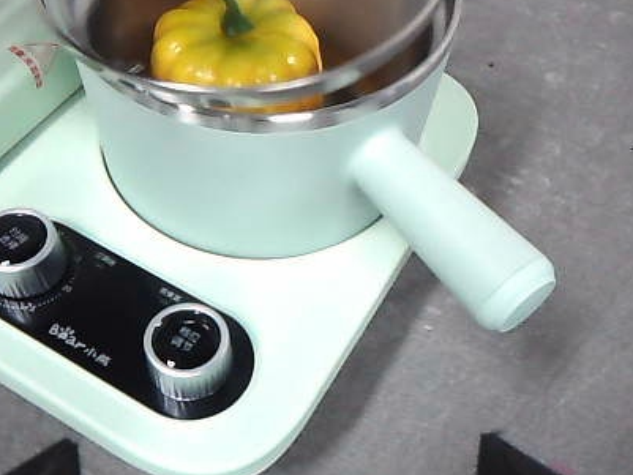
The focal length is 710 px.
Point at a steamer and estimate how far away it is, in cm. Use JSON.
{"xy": [265, 168], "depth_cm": 26.3}
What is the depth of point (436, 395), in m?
0.34
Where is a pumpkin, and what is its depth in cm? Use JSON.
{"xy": [234, 43], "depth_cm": 31.5}
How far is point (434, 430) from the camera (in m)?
0.34
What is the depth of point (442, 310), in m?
0.37
